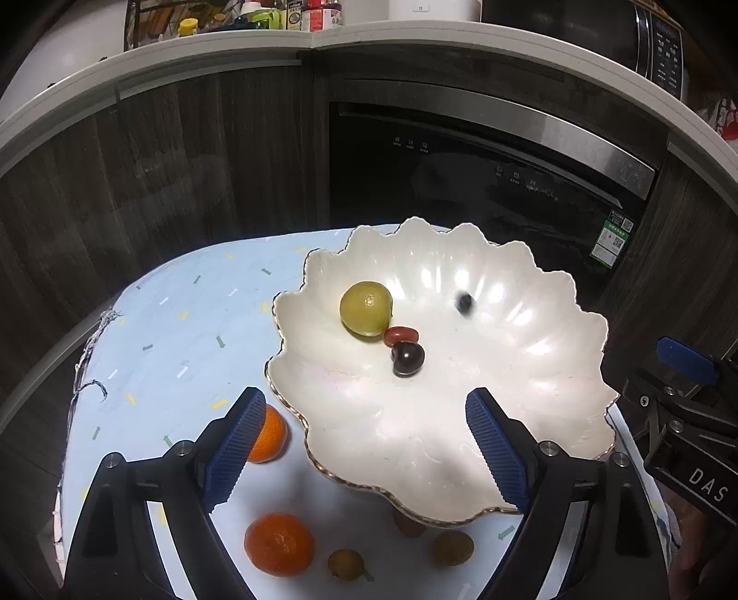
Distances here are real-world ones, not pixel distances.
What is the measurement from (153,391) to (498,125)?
21.07 inches

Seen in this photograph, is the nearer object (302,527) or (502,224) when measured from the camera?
(302,527)

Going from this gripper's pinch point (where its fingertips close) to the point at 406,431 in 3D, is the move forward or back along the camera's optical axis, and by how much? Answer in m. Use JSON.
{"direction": "forward", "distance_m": 0.065}

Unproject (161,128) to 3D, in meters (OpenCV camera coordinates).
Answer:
(-0.316, -0.292, 0.284)

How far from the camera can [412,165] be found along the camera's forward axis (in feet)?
1.476

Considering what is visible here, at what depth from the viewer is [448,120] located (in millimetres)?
356

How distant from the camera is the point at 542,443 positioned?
2.70 inches

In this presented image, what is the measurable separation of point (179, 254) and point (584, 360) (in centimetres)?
61.8

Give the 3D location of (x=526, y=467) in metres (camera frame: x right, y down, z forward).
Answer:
(0.046, 0.043, 0.061)

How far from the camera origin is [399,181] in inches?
19.28

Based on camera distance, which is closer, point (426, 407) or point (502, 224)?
point (426, 407)

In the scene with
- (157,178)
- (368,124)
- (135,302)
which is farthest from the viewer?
(368,124)

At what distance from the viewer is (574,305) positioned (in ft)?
0.719

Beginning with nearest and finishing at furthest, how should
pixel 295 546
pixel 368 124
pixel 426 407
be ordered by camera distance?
pixel 295 546, pixel 426 407, pixel 368 124

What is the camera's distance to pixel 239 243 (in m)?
0.376

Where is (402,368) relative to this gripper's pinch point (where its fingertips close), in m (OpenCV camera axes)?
(0.032, 0.008, 0.091)

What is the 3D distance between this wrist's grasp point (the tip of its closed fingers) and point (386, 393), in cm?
9.5

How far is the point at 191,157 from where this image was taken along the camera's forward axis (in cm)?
36.0

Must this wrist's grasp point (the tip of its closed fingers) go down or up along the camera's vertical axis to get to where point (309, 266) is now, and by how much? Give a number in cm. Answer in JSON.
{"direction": "up", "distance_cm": 7.6}

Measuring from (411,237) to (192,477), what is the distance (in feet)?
0.927

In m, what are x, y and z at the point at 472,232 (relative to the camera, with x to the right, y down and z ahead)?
(0.120, -0.090, 0.286)

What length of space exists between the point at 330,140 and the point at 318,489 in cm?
61.1

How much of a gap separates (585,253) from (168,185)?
678mm

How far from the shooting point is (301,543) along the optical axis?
0.120m

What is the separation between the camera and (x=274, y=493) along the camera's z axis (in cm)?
16.4

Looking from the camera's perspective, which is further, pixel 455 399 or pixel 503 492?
pixel 455 399

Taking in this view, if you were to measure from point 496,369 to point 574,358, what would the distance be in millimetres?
79
